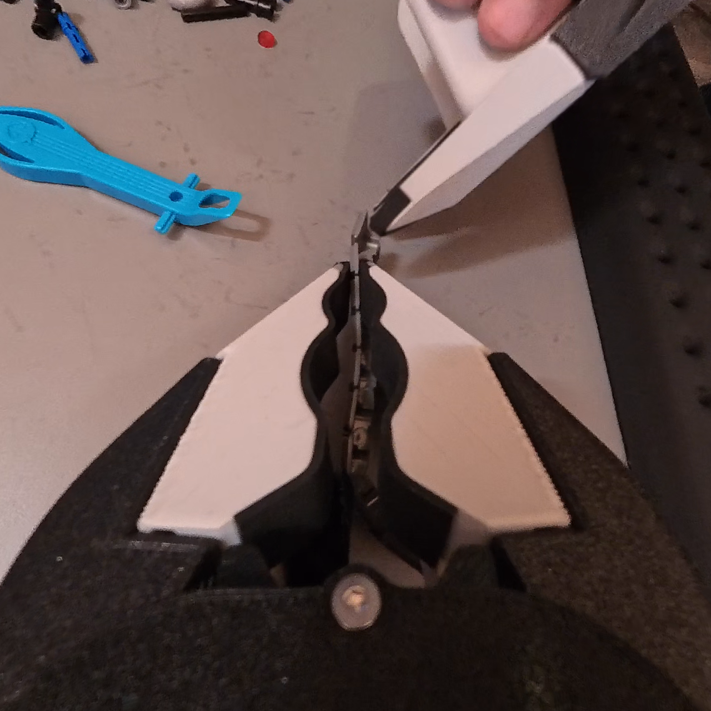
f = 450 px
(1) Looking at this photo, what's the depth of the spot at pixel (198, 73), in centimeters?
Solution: 18.8 centimeters.
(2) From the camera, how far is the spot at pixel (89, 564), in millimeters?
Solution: 63 millimeters.
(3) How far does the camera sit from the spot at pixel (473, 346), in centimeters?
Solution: 9.8 centimeters.
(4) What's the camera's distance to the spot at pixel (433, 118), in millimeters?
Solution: 215 millimeters.
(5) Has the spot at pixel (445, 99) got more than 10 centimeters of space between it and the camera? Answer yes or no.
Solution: Yes.
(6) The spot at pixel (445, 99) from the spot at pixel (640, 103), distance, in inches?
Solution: 6.1 inches.
